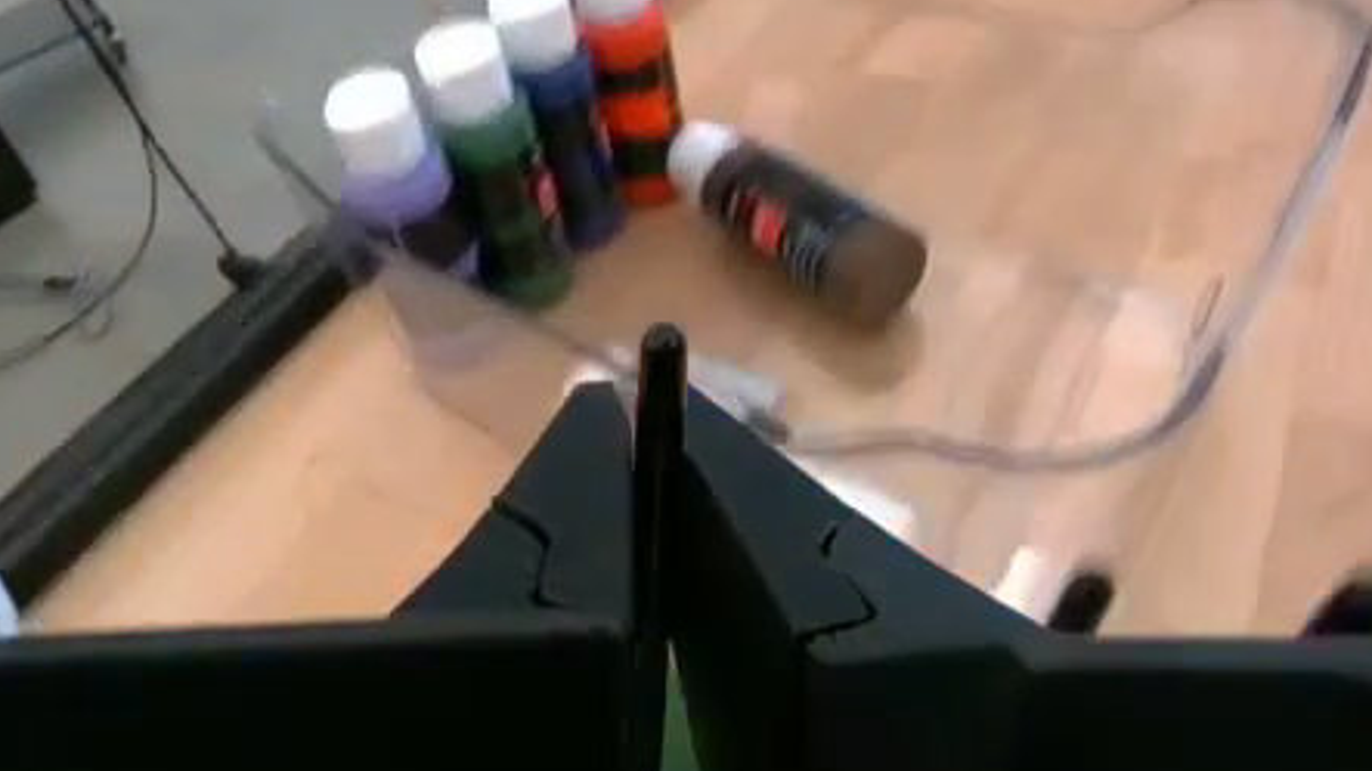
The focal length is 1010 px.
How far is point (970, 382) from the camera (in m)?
0.299
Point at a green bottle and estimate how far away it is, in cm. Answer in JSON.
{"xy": [481, 109], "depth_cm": 31.3}
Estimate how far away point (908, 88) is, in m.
0.417
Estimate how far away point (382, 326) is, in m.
0.379
